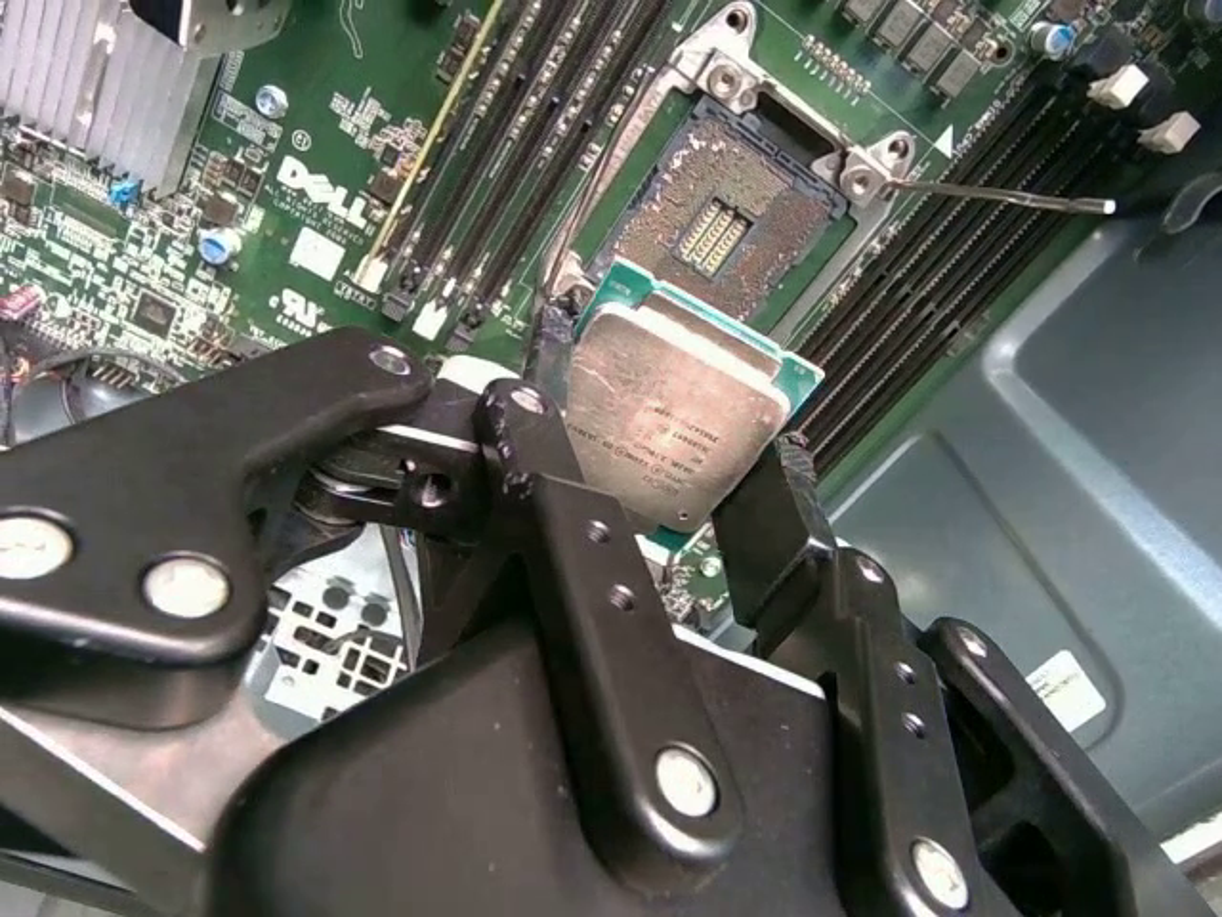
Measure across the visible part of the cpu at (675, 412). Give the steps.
True span ≈ 4.2 cm
Endpoints: (571, 350), (754, 460)
Span in the image = √((754 - 571)² + (460 - 350)²) = 214 px
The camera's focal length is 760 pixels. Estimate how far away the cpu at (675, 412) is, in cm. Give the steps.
Depth = focal length × true span / span in the image = 760 × 4.2 / 214 = 14.9 cm
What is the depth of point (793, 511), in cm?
13.5
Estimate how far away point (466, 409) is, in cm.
11.6
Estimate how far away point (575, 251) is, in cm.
22.0
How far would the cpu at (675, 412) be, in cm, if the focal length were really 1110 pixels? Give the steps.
Depth = focal length × true span / span in the image = 1110 × 4.2 / 214 = 21.8 cm
